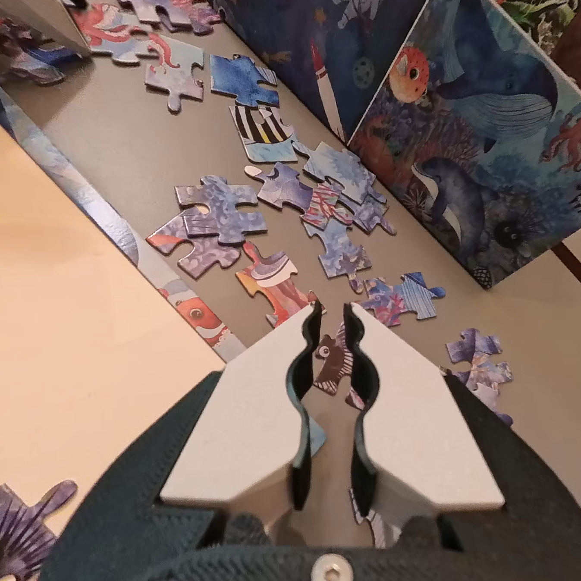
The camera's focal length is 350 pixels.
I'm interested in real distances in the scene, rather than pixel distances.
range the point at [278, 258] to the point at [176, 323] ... 0.070 m
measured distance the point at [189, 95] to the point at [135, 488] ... 0.251 m
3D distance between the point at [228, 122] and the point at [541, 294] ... 0.267 m
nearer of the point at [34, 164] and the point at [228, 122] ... the point at [34, 164]
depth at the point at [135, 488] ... 0.065 m
